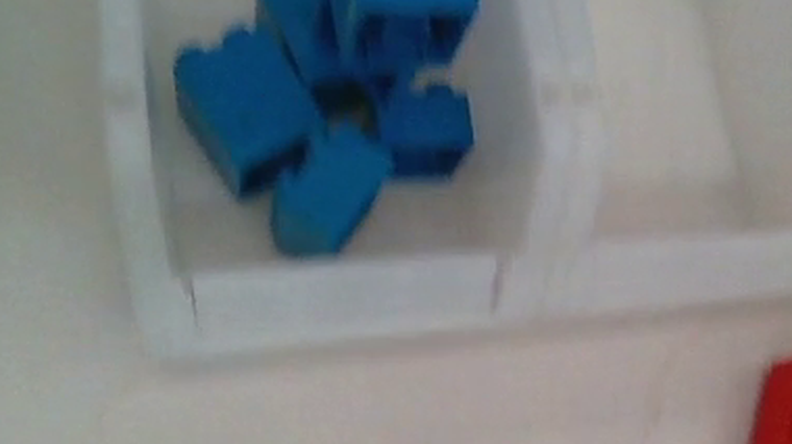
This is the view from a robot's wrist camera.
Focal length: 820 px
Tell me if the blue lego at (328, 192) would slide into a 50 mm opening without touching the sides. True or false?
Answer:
True.
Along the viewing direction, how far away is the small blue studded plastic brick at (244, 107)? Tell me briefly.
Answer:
I'd say 248 mm.
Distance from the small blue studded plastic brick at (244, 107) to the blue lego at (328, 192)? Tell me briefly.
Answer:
They're about 42 mm apart.
